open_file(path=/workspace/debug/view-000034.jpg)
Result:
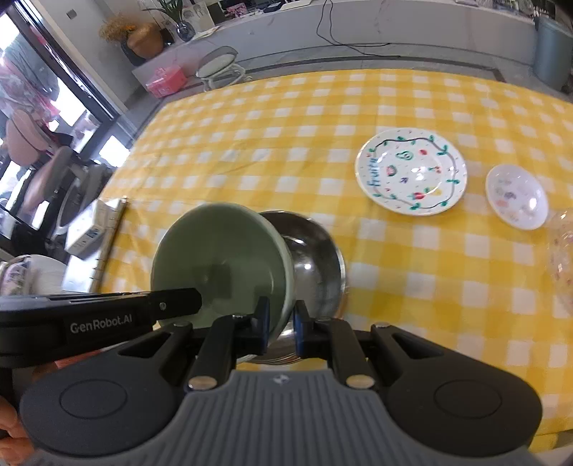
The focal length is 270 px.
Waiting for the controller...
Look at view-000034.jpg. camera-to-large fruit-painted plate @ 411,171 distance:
0.31m
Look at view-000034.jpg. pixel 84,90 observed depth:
1.72m
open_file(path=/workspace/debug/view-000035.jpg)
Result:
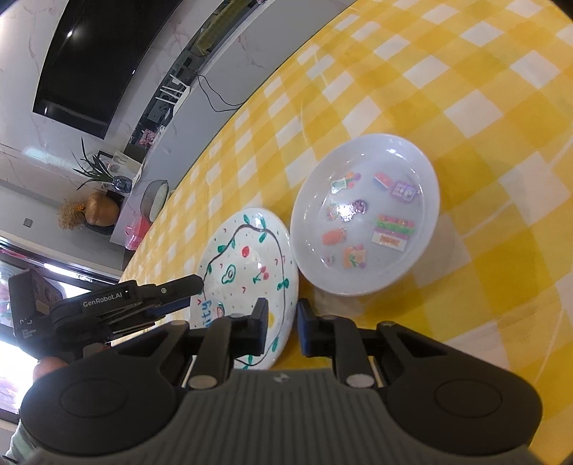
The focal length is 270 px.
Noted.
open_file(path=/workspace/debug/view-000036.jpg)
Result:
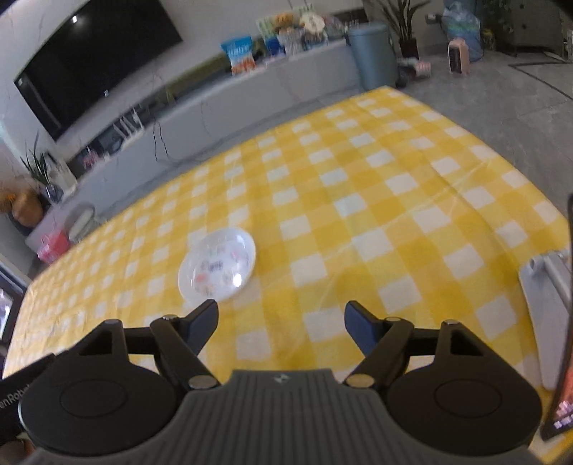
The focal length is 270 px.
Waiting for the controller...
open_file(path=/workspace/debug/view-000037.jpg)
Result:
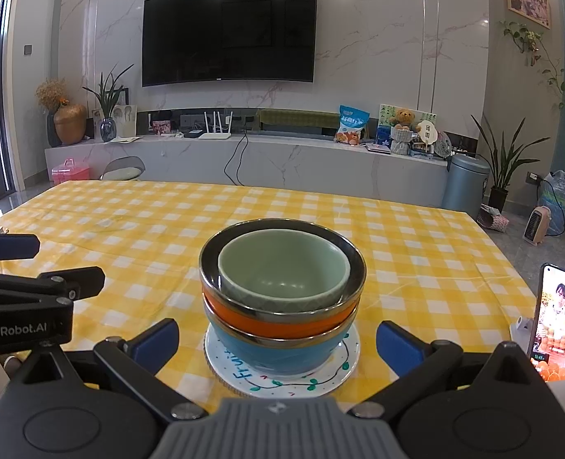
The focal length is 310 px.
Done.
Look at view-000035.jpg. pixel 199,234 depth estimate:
0.32m
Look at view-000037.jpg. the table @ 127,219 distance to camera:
0.55m
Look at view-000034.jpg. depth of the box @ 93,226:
0.43m
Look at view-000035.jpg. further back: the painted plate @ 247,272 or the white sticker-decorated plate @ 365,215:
The painted plate
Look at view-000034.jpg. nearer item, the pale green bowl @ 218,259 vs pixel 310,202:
The pale green bowl @ 218,259
